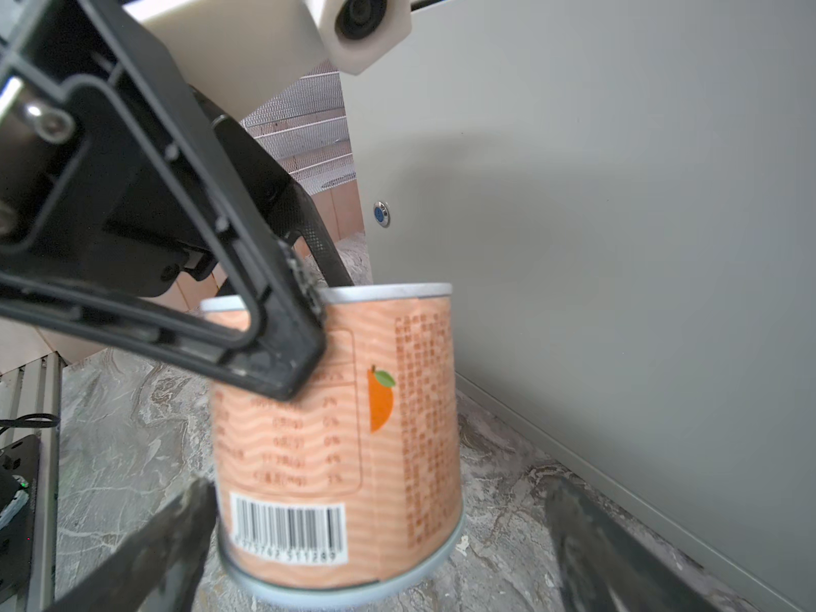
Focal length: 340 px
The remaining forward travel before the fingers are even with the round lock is 30.7 cm.
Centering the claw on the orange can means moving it 0.8 cm to the left and 3.1 cm up.
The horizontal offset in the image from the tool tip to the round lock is 0.6 cm to the right.
